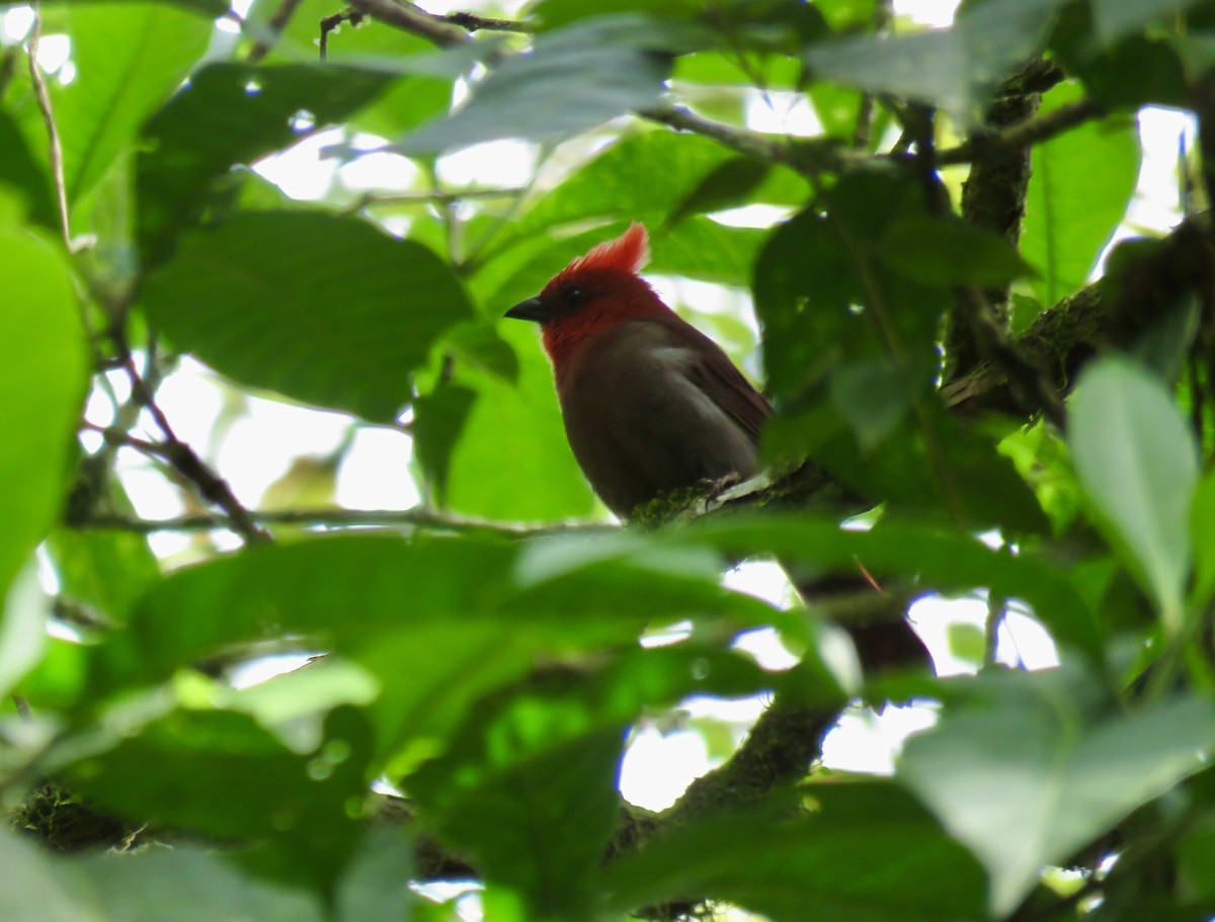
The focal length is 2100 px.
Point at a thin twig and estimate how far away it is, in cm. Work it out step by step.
Position in the image: (339, 522)
Opposite edges: (72, 522), (616, 527)
Span in pixels = √((616 − 72)² + (527 − 522)²) = 544 px
Actual span ≈ 19.0 cm
Depth = focal length × actual span / span in pixels = 2100 × 19.0 / 544 = 73.3 cm
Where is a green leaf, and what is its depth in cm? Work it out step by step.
Position in the image: (918, 560)
Opposite edges: (689, 527), (1086, 604)
Span in pixels = √((1086 − 689)² + (604 − 527)²) = 404 px
Actual span ≈ 10.4 cm
Depth = focal length × actual span / span in pixels = 2100 × 10.4 / 404 = 54.1 cm
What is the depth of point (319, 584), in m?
0.533
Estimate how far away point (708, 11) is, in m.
0.569
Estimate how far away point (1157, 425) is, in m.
0.540
